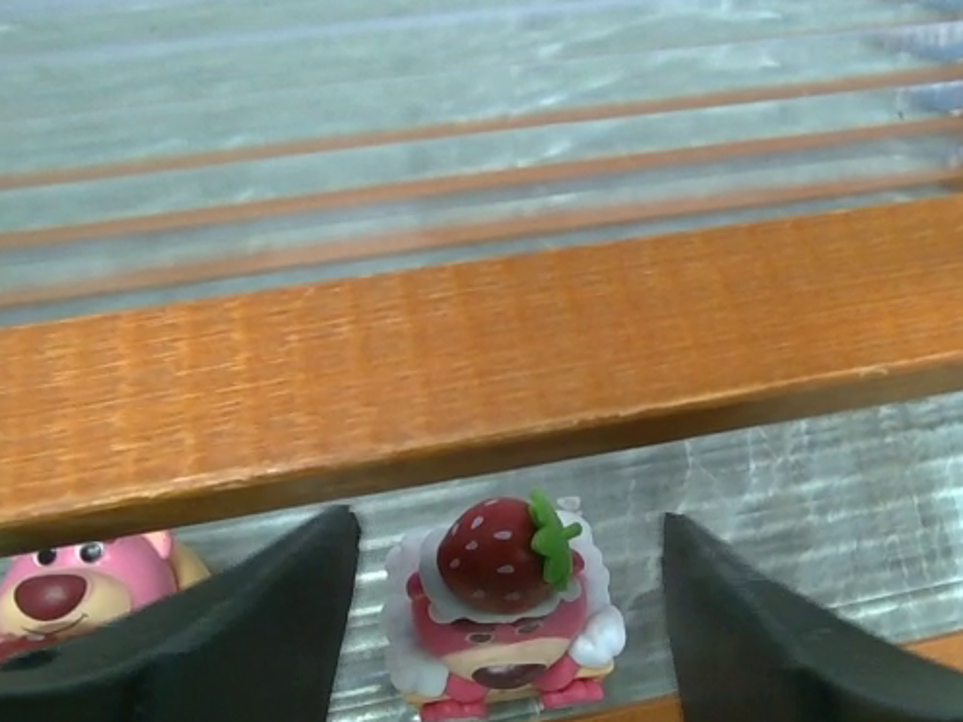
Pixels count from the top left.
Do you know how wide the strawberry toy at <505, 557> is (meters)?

0.023m

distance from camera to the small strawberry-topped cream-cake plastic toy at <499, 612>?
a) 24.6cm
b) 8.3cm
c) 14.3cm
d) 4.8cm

c

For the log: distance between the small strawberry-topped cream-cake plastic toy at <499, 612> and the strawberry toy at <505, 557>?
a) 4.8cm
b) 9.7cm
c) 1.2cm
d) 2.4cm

c

